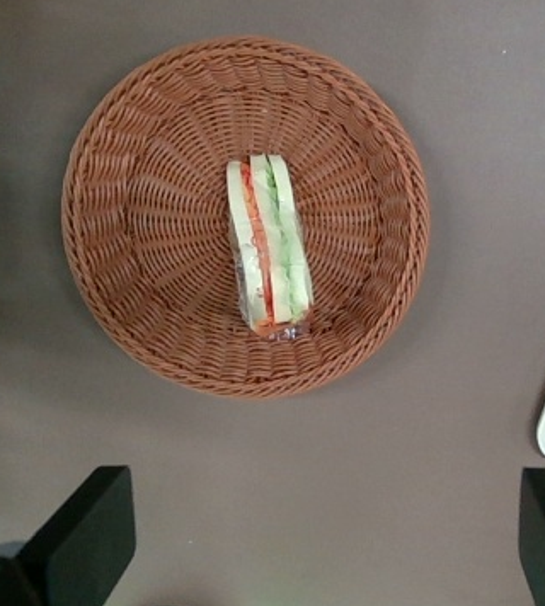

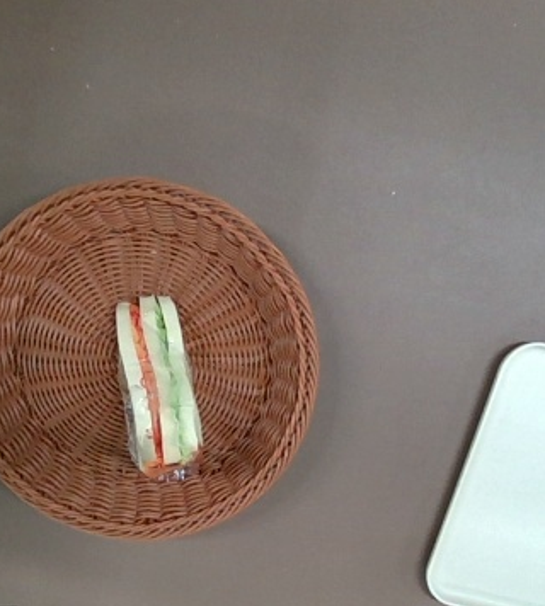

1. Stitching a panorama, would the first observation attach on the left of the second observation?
yes
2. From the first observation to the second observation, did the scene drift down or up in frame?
down
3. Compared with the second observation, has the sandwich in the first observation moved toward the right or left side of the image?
right
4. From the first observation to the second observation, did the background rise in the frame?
no
